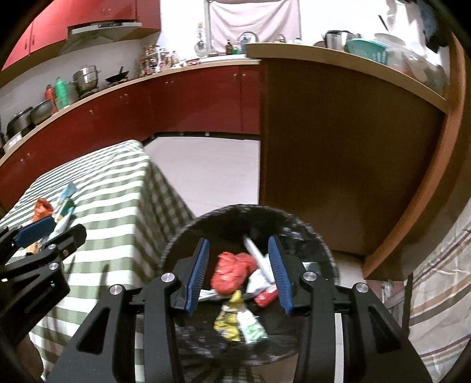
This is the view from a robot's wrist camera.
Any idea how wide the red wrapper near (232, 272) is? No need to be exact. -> 2 in
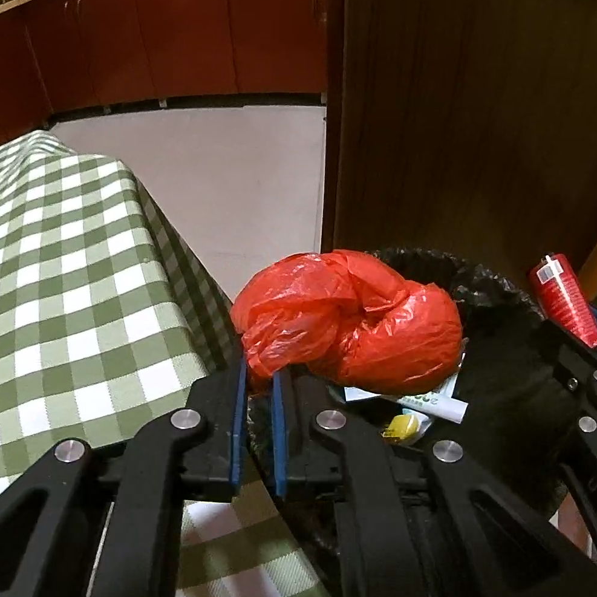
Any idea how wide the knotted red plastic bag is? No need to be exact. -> 2 in
